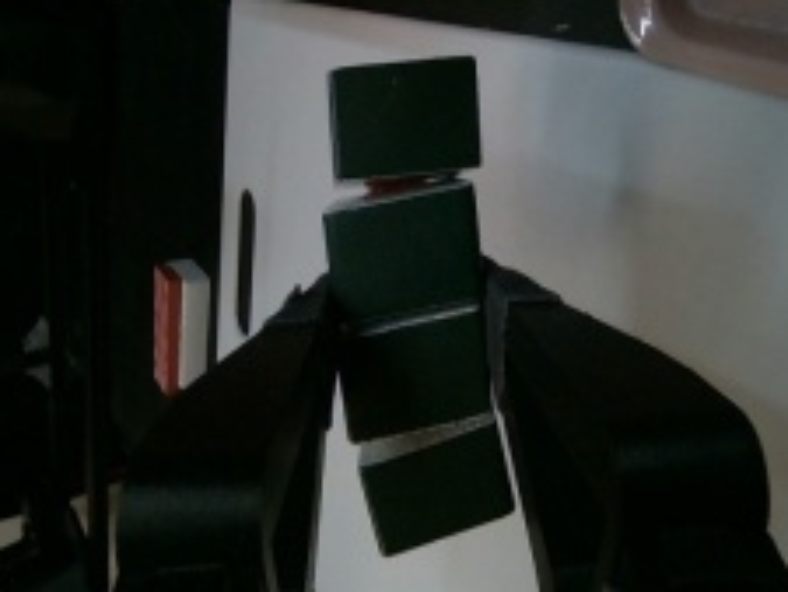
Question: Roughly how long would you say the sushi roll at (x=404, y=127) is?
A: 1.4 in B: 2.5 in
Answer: A: 1.4 in

